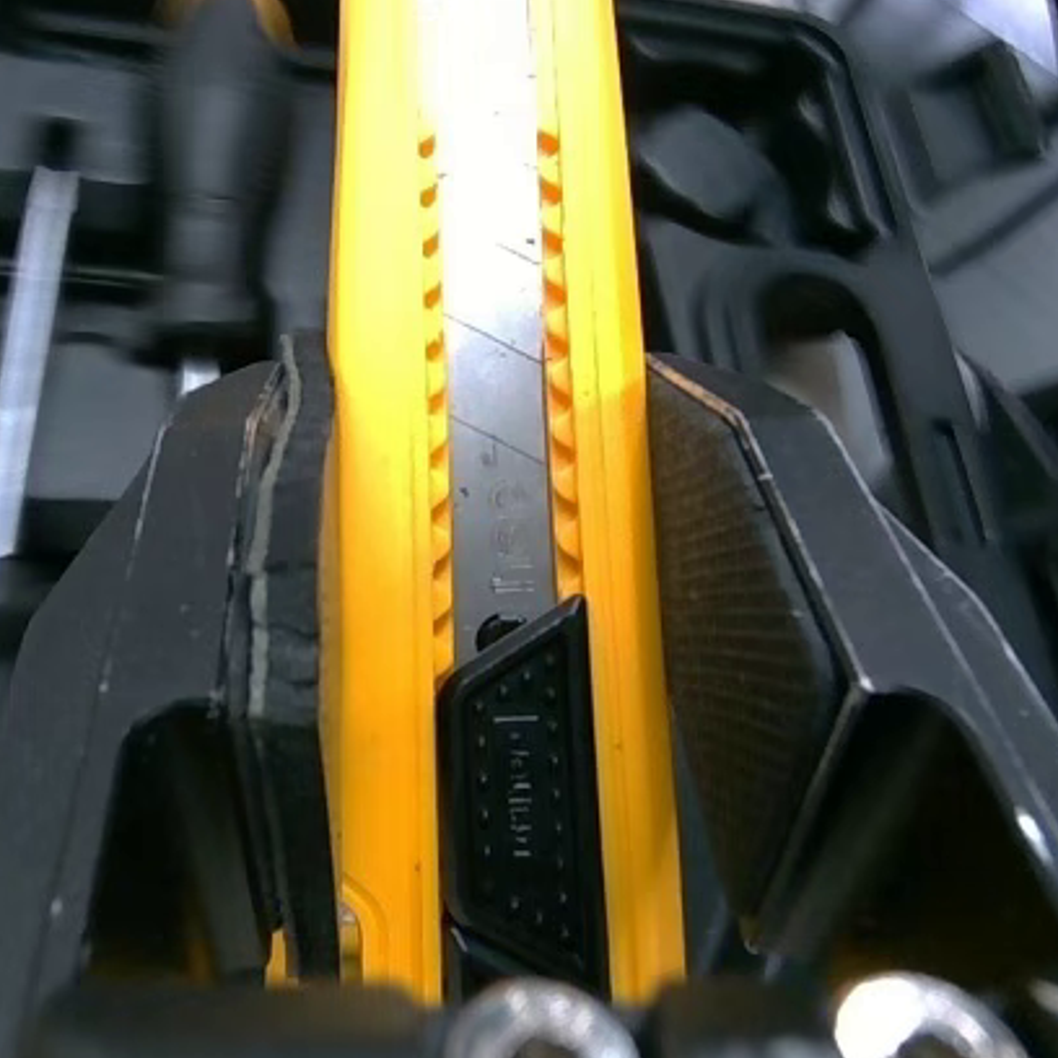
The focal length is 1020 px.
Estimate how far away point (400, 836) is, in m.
0.08
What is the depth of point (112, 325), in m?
0.16
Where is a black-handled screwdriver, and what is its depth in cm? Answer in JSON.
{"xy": [224, 89], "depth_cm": 17.4}
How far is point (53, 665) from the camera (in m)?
0.06
